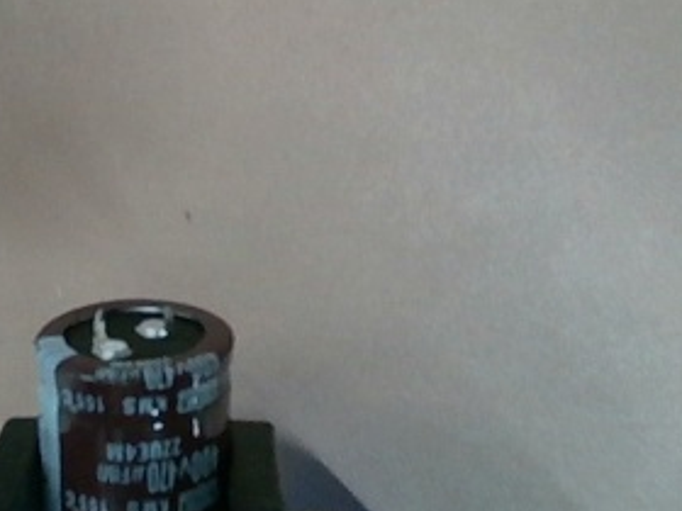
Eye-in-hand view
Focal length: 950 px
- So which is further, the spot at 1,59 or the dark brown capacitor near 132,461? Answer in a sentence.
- Of the spot at 1,59 and the dark brown capacitor near 132,461, the more remote from the camera is the spot at 1,59.
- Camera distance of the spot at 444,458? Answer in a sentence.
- From the lens, the spot at 444,458 is about 27.4 cm away.
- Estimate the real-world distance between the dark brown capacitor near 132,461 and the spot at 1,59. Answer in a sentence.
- The Euclidean distance from the dark brown capacitor near 132,461 to the spot at 1,59 measures 12.6 cm.
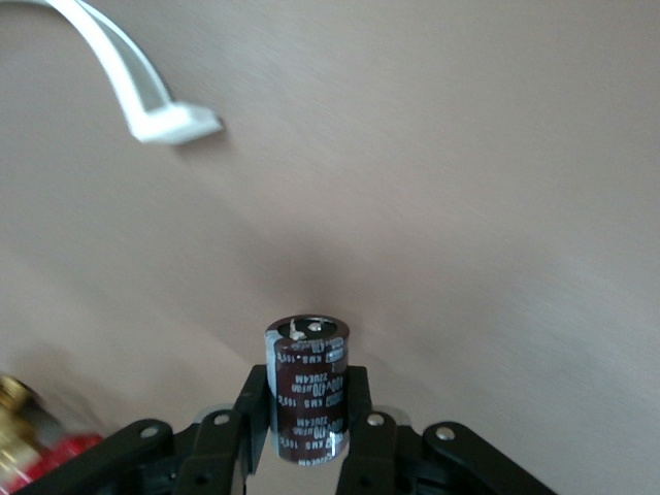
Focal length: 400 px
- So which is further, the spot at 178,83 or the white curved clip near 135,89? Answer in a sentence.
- Of the spot at 178,83 and the white curved clip near 135,89, the more remote from the camera is the spot at 178,83.
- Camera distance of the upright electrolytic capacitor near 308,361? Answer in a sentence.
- From the lens, the upright electrolytic capacitor near 308,361 is about 13.1 cm away.
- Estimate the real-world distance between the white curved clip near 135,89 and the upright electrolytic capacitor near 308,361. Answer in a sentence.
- The Euclidean distance from the white curved clip near 135,89 to the upright electrolytic capacitor near 308,361 measures 12.0 cm.
